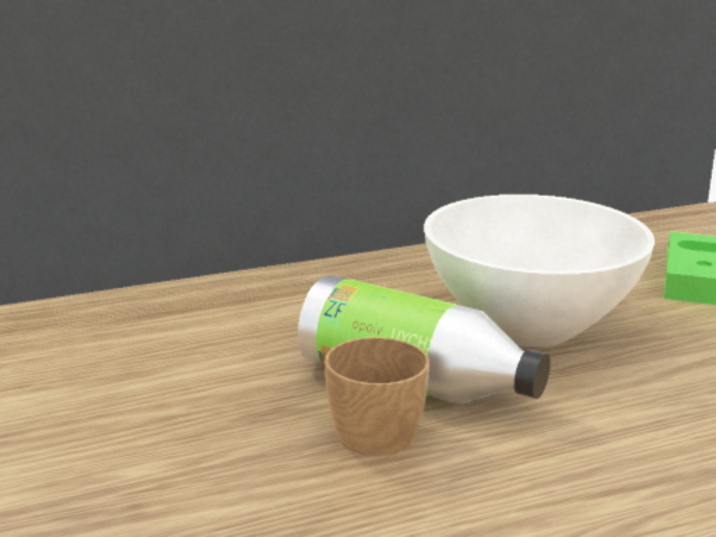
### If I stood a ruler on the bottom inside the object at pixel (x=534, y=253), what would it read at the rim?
Roughly 0.078 m.

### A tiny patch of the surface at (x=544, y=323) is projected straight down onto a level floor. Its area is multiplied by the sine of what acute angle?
Roughly 37°.

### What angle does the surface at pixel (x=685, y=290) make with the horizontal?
Roughly 90°.

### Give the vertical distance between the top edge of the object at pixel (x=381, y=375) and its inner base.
Roughly 0.048 m.

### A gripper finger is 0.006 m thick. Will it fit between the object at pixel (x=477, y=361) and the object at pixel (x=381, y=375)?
Yes.

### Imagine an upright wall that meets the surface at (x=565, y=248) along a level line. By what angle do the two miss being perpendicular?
Roughly 58°.

